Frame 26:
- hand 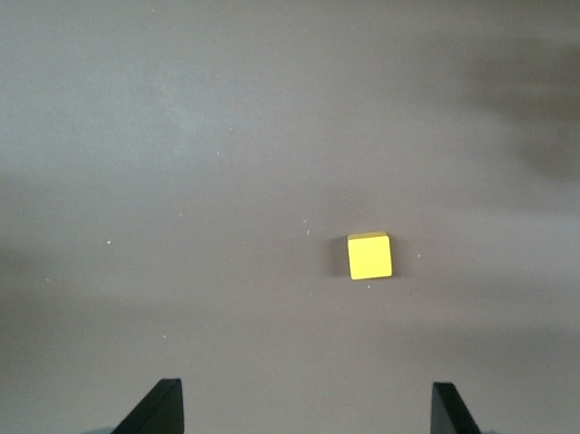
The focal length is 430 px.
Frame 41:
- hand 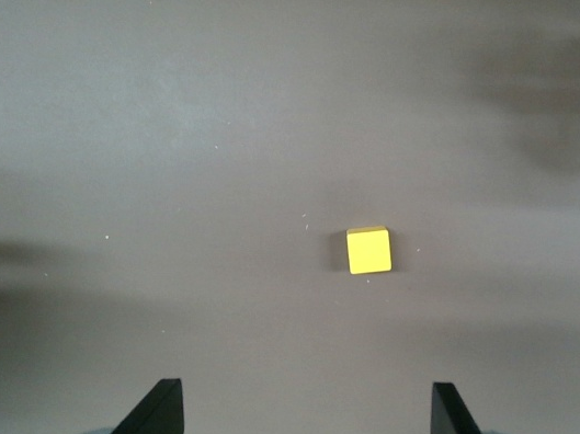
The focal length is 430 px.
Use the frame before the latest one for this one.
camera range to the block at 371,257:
51 centimeters
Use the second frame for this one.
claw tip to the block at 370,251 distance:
35 centimeters
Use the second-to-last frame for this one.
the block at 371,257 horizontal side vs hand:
Right
